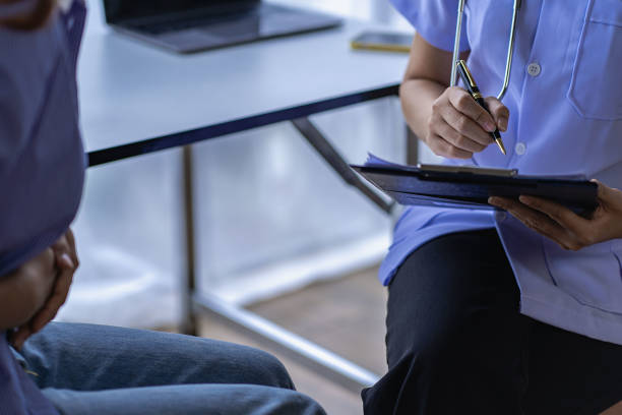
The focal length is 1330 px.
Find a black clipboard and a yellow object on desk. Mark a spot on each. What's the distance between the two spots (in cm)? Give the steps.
Black clipboard: at (473, 185), depth: about 168.9 cm
Yellow object on desk: at (383, 42), depth: about 234.2 cm
Difference in the image plane: about 27.3 cm
Depth difference = 234.2 - 168.9 = 65.3 cm
Straight-line distance = sqrt(difference in the image plane^2 + depth difference^2) = sqrt(27.3^2 + 65.3^2) = 70.8 cm
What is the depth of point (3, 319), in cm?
153.0
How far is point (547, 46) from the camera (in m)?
1.881
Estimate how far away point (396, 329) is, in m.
1.858
